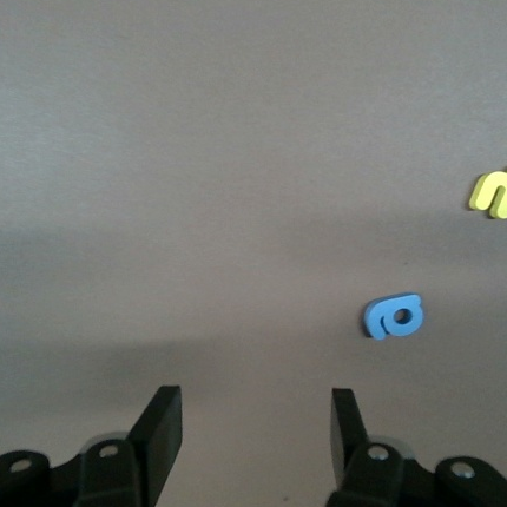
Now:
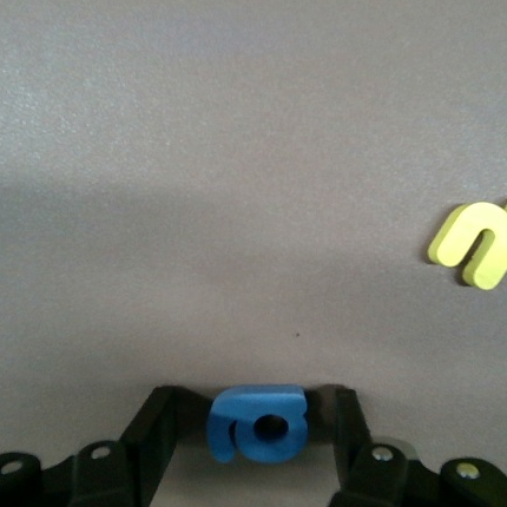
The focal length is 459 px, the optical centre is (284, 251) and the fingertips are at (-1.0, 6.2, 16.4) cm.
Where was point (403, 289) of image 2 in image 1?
[459, 227]
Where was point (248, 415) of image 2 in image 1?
[389, 312]
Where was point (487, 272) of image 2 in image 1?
[504, 209]
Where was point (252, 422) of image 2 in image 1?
[392, 314]
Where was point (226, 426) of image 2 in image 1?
[379, 319]
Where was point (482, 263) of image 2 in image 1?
[500, 205]
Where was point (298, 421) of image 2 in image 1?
[417, 309]
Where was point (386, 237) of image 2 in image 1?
[444, 200]
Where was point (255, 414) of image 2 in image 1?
[393, 310]
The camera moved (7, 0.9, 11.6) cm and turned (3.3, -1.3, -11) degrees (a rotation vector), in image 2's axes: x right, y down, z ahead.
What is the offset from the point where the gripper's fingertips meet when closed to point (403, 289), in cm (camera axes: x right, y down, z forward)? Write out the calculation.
Match in image 1: (459, 227)
Lens distortion: small
Corrected for the turn = (459, 227) rotated by (-3.3, 1.3, 11) degrees = (470, 288)
Parallax in x = 470 − 403 = 67 px
Pixels from centre = 470 − 284 = 186 px
Depth = (focal length × move right − pixels from centre × move ahead) / parallax = (459 × 7 − 186 × 11.6) / 67 = (3213 − 2157.6) / 67 = 1055.4 / 67 = 15.8 cm
Right of the camera = (x − centre x) × depth / focal length = (403 − 284) × 15.8 / 459 = 4.1 cm
Down from the camera = (y − centre y) × depth / focal length = (289 − 251) × 15.8 / 459 = 1.3 cm
Offset = (right, down, depth) − fingertips = (4.1, 1.3, 15.8) − (-1.0, 6.2, 16.4) = (5.1, -4.9, -0.6) cm
Between the fingers? no
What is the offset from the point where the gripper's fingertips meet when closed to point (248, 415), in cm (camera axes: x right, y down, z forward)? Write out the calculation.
Match in image 1: (389, 312)
Lens distortion: small
Corrected for the turn = (389, 312) rotated by (-3.3, 1.3, 11) degrees = (385, 360)
Parallax in x = 385 − 248 = 137 px
Pixels from centre = 385 − 284 = 101 px
Depth = (focal length × move right − pixels from centre × move ahead) / parallax = (459 × 7 − 101 × 11.6) / 137 = (3213 − 1171.6) / 137 = 2041.4 / 137 = 14.9 cm
Right of the camera = (x − centre x) × depth / focal length = (248 − 284) × 14.9 / 459 = -1.2 cm
Down from the camera = (y − centre y) × depth / focal length = (415 − 251) × 14.9 / 459 = 5.3 cm
Offset = (right, down, depth) − fingertips = (-1.2, 5.3, 14.9) − (-1.0, 6.2, 16.4) = (-0.2, -0.9, -1.5) cm
Between the fingers? yes
